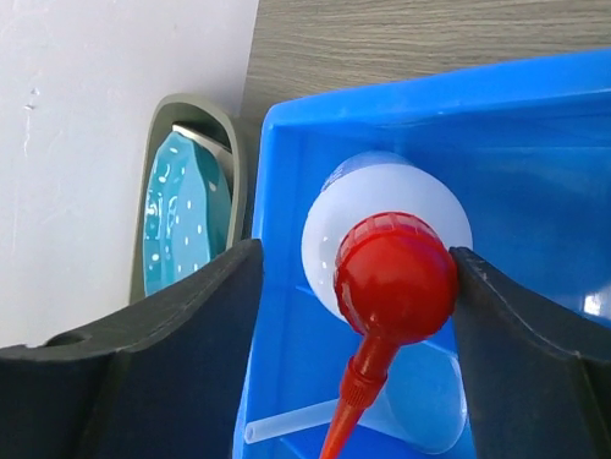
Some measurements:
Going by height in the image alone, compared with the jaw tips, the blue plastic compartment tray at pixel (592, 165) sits higher.
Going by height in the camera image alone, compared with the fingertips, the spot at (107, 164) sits higher.
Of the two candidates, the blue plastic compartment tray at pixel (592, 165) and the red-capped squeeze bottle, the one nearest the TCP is the red-capped squeeze bottle.
